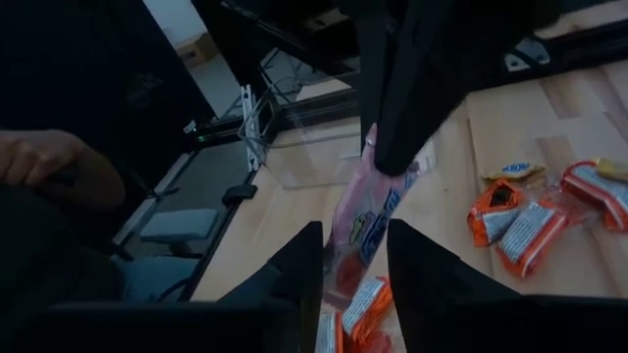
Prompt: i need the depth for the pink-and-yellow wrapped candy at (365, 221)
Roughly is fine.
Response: I'd estimate 11cm.

